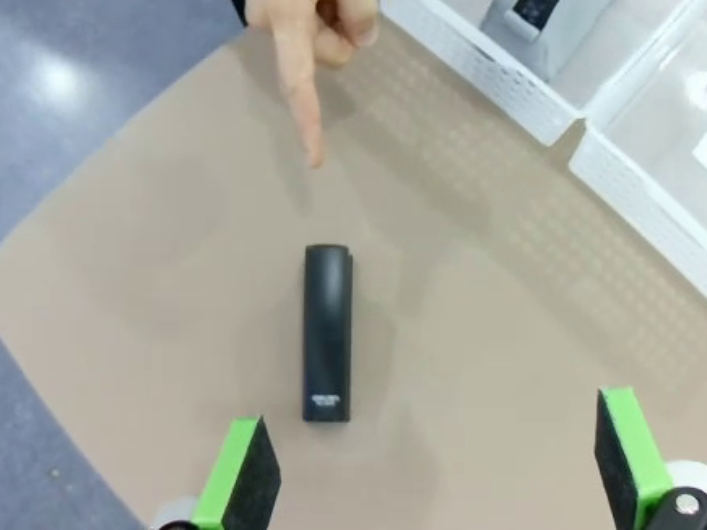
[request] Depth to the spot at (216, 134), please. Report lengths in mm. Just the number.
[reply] 454
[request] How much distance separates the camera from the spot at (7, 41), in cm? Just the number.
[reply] 156.6
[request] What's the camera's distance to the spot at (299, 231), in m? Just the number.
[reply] 0.435
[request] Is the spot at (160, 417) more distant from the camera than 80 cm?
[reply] No.
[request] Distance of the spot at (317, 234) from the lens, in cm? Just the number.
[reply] 43.4
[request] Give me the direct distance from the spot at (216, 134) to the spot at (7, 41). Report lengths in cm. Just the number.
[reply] 161.3
